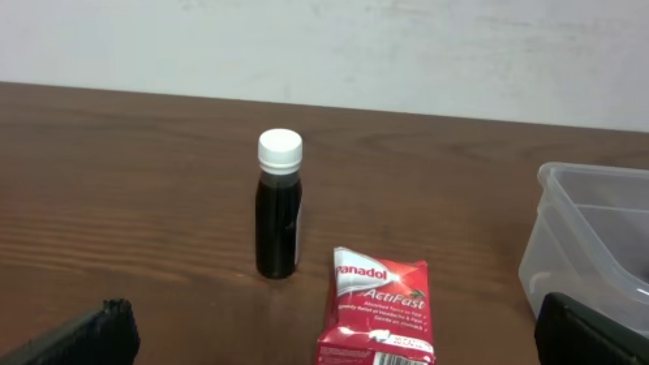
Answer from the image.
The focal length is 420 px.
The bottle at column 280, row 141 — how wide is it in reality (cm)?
3.1 cm
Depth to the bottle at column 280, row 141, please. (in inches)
11.1 in
